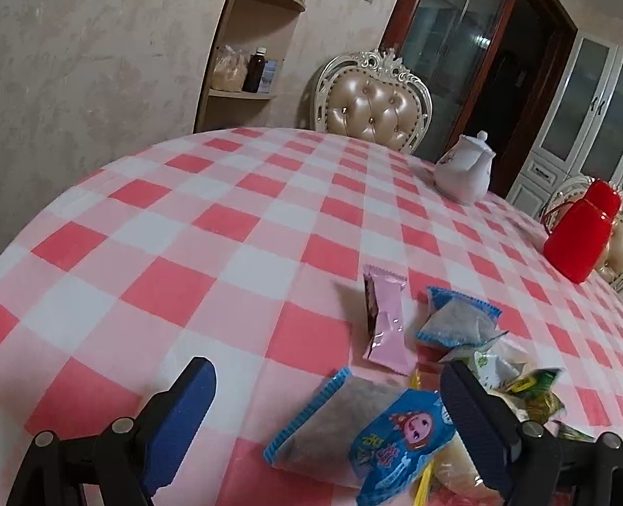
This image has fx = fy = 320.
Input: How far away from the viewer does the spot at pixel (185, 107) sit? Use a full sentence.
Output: The camera sees the spot at pixel (185, 107) at a depth of 685 millimeters.
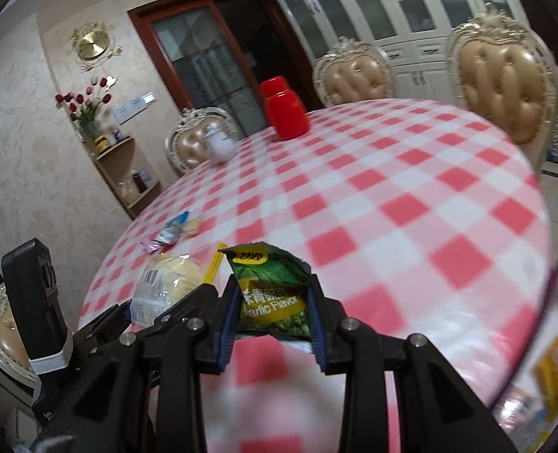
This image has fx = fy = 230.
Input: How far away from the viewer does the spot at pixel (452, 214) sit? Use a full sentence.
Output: The camera sees the spot at pixel (452, 214) at a depth of 217 millimeters.
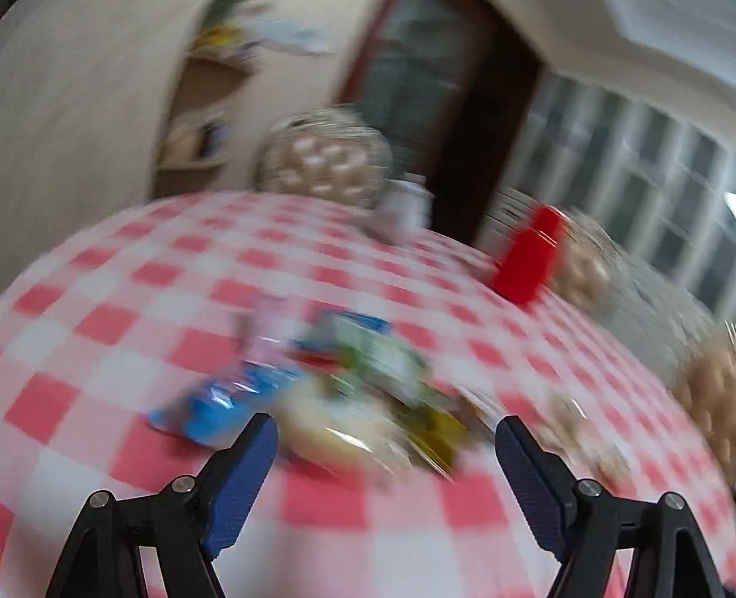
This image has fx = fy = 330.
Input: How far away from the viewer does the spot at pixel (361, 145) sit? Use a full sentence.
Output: The camera sees the spot at pixel (361, 145) at a depth of 1288 millimeters.
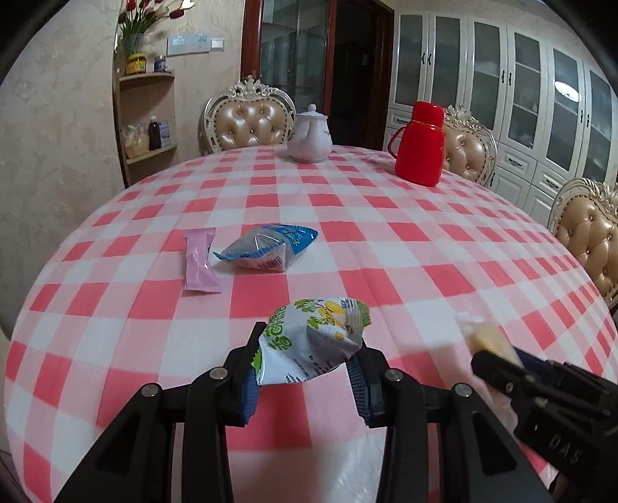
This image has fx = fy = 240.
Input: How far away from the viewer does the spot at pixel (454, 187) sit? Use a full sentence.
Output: The camera sees the spot at pixel (454, 187) at a depth of 582 millimeters.
